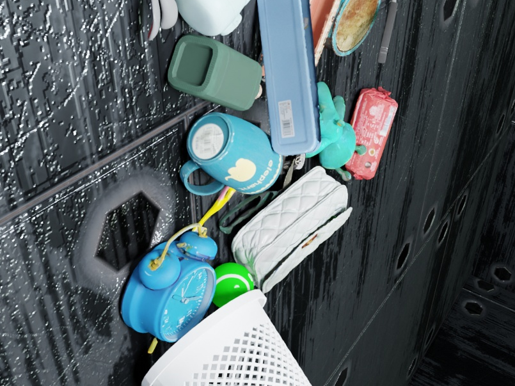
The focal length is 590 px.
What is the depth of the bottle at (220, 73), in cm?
65.6
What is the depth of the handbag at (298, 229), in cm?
88.9
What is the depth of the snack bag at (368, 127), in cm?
107.4
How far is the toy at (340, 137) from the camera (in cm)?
96.1
